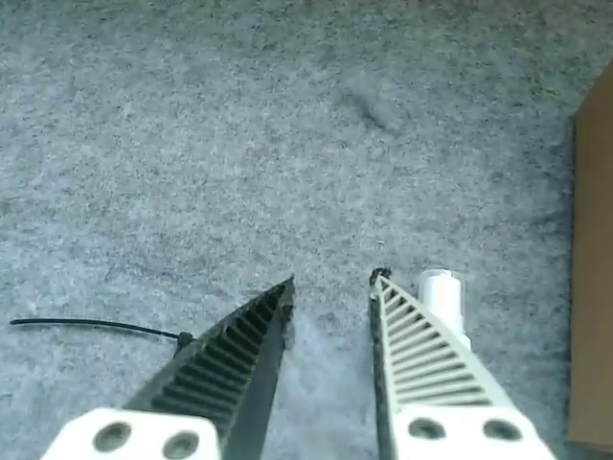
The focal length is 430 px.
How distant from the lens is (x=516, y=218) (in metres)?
0.192

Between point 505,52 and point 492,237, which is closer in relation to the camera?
point 492,237

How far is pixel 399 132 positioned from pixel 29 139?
188 millimetres

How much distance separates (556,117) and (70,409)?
251 mm

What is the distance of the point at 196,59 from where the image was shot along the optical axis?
0.781 feet

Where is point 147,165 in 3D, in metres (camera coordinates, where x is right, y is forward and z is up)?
(-0.077, 0.213, 0.031)

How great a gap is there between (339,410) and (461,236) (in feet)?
0.293

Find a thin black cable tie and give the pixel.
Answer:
(96, 324)

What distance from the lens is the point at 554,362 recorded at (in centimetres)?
16.8

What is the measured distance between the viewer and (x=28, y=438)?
0.546 ft

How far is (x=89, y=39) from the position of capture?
0.248 meters

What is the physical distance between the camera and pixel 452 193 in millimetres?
198

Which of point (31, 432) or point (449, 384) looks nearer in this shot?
point (449, 384)

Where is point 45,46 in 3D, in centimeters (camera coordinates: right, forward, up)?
(-14.9, 24.8, 10.5)

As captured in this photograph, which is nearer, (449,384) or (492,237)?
(449,384)

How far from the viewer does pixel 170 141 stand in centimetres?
21.8

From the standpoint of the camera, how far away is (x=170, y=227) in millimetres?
199

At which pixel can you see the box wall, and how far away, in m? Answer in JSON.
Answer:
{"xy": [593, 287], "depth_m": 0.159}

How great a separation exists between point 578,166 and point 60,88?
0.262 m
